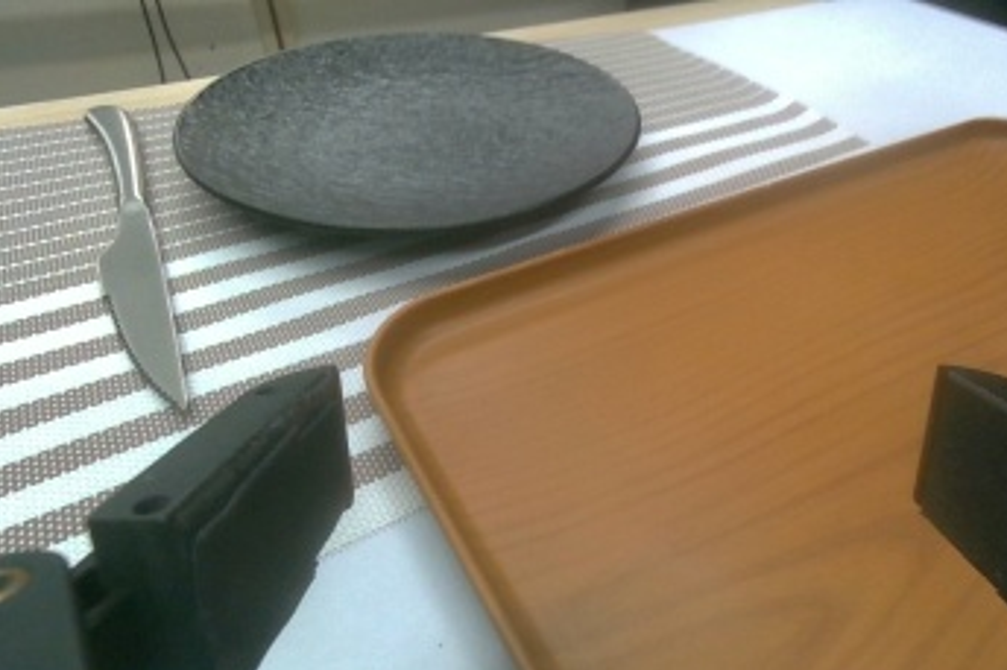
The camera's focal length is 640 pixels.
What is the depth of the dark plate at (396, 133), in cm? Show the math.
Physical span ~ 19.8 cm
Edges: (177, 134), (636, 134)
Apparent span = 636 - 177 = 459 px
Depth = focal length * physical span / apparent span = 640 * 19.8 / 459 = 27.6 cm
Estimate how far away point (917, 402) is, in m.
0.205
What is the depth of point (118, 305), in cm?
21.5
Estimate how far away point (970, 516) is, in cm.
8.4
